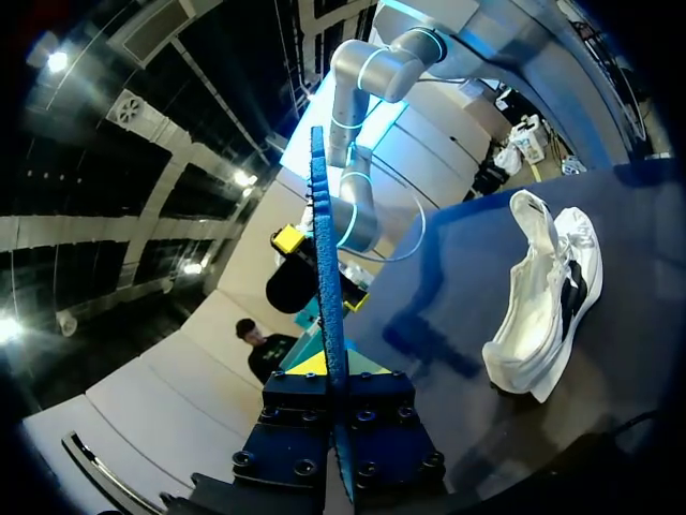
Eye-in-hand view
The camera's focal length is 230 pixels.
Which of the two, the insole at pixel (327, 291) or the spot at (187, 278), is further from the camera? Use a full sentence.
Ranking the insole at pixel (327, 291) and the spot at (187, 278) by depth, the farther comes out as the spot at (187, 278).
